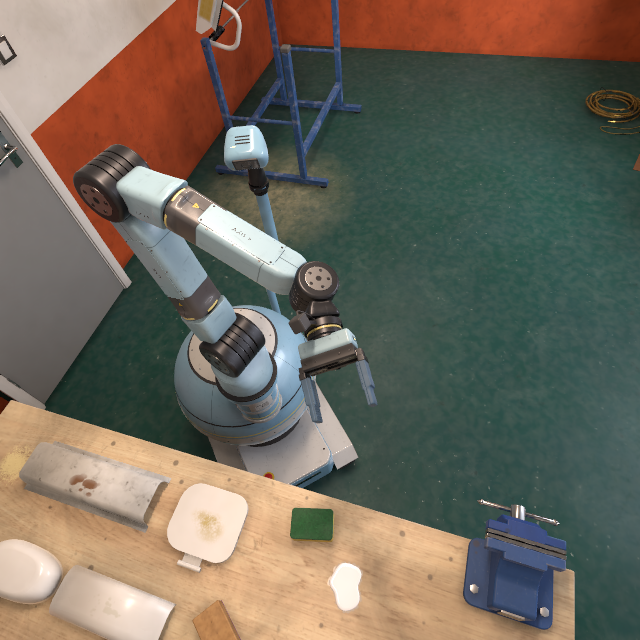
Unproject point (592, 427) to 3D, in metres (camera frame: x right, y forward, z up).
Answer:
(1.214, 1.983, -0.479)

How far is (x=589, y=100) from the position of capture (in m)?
3.371

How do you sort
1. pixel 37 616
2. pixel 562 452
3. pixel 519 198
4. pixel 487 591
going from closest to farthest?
pixel 487 591 → pixel 37 616 → pixel 562 452 → pixel 519 198

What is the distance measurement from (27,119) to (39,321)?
92.6cm

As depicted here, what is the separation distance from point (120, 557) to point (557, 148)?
342.2 cm

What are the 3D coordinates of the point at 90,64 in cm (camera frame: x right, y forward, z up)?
(-117.2, 227.3, 130.5)

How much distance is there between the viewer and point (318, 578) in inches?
37.89

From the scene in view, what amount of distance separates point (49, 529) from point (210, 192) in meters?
2.518

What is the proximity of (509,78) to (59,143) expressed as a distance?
3368 millimetres

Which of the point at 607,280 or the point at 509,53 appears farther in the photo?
the point at 509,53

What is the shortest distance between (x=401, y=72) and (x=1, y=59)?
3.038 meters

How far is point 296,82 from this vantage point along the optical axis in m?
3.909

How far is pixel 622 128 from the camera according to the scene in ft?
10.287

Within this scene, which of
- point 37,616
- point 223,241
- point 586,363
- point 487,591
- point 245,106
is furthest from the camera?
point 245,106

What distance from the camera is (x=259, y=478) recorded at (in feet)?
3.592

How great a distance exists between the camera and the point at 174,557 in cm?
101.1

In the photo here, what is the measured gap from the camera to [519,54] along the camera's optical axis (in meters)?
3.818

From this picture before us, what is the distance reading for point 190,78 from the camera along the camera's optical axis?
121.11 inches

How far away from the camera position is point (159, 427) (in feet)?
7.119

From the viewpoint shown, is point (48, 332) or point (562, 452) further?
point (48, 332)

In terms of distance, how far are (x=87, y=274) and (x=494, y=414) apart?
7.205ft

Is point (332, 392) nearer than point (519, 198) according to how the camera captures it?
Yes

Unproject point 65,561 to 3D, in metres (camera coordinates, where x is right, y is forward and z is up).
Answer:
(-0.587, 1.027, -0.557)
